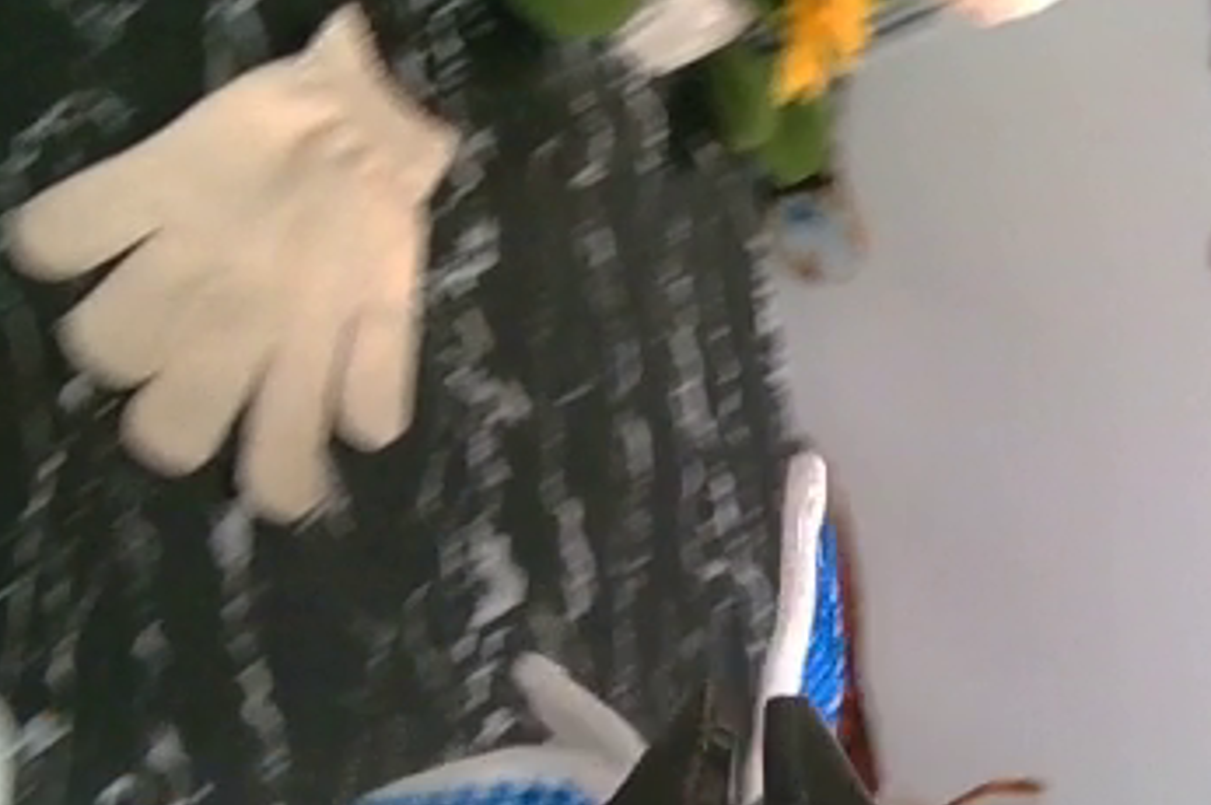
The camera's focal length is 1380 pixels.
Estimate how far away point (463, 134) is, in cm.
61.2
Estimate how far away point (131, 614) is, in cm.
43.2
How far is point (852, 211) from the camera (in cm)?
88.8
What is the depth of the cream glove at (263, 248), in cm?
48.4
